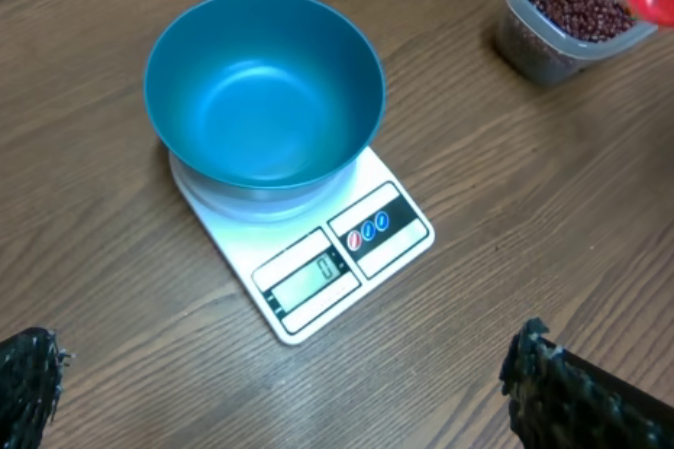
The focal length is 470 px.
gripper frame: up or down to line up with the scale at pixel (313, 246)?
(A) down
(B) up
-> (A) down
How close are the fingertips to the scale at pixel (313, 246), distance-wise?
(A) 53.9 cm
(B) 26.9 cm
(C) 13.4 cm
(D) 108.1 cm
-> (B) 26.9 cm
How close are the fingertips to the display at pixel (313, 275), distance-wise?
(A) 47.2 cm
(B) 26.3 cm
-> (B) 26.3 cm
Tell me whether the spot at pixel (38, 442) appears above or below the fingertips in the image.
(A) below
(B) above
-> (A) below
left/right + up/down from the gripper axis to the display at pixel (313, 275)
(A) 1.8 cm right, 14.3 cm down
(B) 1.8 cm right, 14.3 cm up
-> (A) 1.8 cm right, 14.3 cm down
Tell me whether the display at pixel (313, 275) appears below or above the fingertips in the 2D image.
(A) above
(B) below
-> (A) above
